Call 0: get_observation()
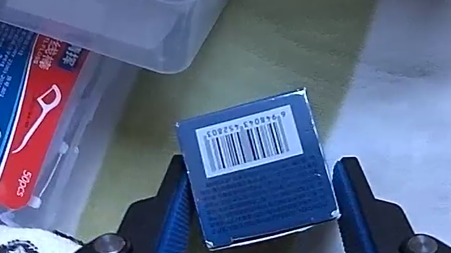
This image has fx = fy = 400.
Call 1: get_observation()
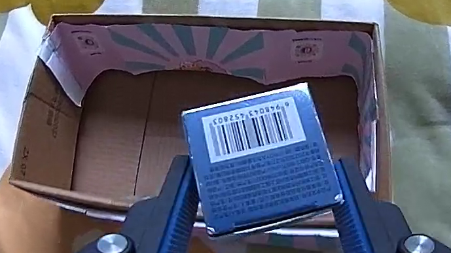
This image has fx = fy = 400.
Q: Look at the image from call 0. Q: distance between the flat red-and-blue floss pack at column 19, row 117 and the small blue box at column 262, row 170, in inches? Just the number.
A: 3.1
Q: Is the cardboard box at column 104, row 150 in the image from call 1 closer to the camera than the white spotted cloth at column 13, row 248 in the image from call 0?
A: no
